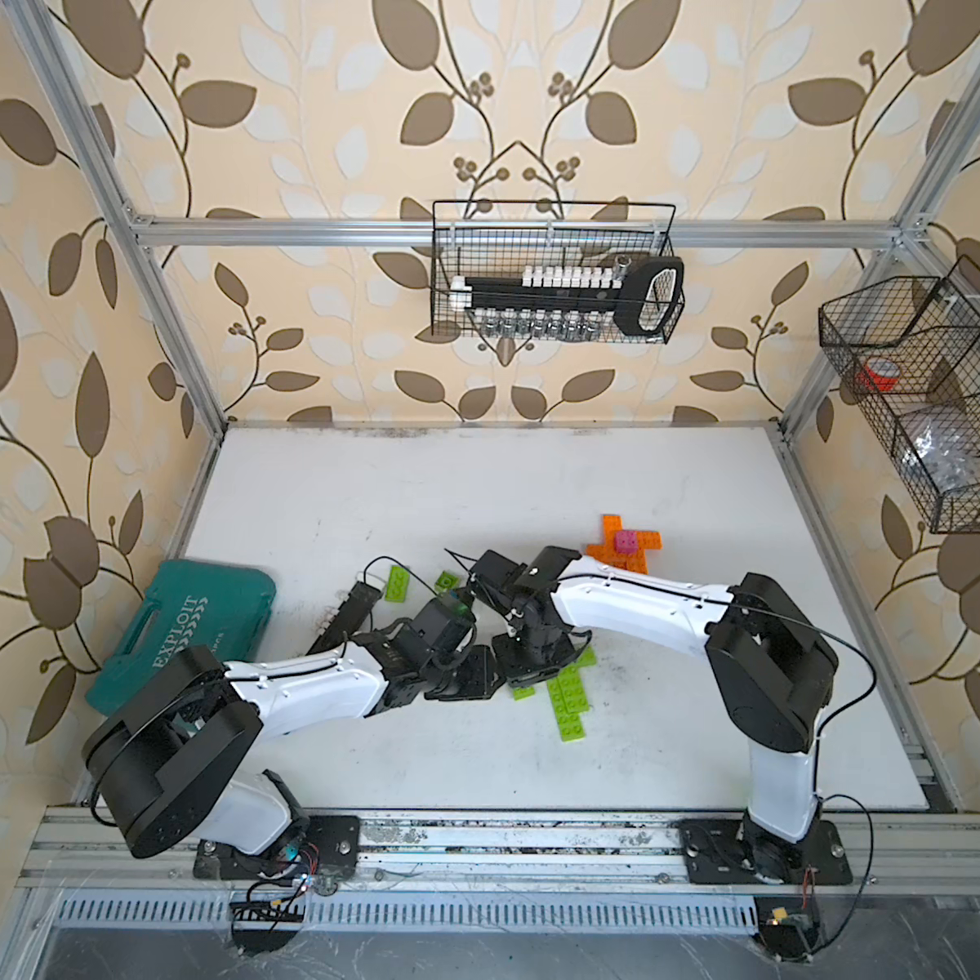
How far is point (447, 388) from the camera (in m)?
1.19
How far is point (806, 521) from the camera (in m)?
1.09
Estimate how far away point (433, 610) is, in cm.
69.2
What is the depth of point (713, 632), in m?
0.50
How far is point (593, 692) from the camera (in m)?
0.89
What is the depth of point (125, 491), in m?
0.97
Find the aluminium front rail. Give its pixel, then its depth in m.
(400, 854), 0.765 m
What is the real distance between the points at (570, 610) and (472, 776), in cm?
34.8
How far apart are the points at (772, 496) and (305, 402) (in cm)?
92.0
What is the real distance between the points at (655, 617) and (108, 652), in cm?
79.4
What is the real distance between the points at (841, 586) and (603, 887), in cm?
63.6
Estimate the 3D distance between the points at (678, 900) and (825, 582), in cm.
55.9
